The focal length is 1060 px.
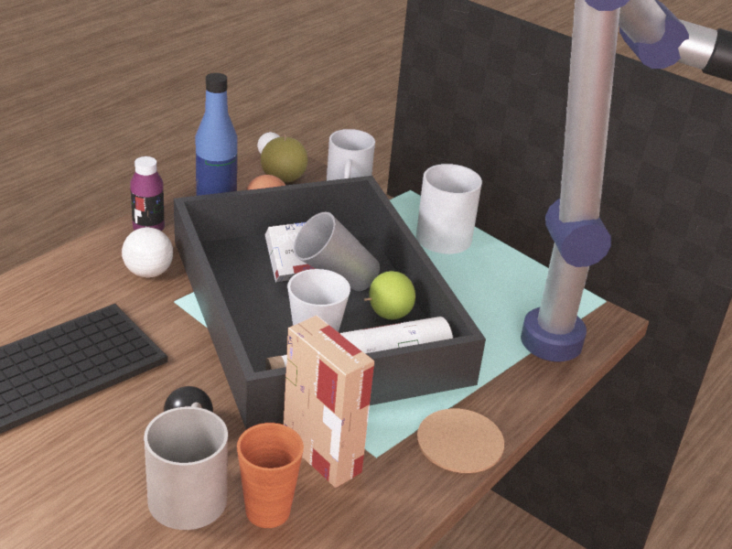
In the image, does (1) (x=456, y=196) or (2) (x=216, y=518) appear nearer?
(2) (x=216, y=518)

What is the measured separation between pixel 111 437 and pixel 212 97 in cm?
51.0

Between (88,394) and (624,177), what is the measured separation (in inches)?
39.74

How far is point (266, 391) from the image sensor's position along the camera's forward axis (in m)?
1.22

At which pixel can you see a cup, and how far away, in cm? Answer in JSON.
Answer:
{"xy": [336, 252], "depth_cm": 139.6}

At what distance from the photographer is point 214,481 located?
1093 mm

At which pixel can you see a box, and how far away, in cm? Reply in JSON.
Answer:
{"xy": [328, 398], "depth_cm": 112.5}

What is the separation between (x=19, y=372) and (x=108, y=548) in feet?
0.93

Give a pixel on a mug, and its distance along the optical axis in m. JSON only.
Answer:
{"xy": [349, 155], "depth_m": 1.618}

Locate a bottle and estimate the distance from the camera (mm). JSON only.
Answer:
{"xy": [147, 196], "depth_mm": 1514}

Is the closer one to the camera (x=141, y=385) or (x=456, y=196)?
(x=141, y=385)

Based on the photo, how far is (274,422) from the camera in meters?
1.25

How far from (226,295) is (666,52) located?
25.45 inches

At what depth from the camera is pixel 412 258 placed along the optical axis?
145.5cm

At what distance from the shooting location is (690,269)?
5.978 ft

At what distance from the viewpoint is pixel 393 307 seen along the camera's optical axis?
4.562 ft

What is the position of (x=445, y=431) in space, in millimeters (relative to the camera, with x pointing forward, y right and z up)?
(1259, 94, -186)

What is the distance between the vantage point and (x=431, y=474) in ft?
3.96

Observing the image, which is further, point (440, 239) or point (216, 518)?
point (440, 239)

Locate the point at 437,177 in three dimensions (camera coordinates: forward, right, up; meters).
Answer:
(1.587, 0.107, 0.144)

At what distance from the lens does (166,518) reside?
43.67 inches
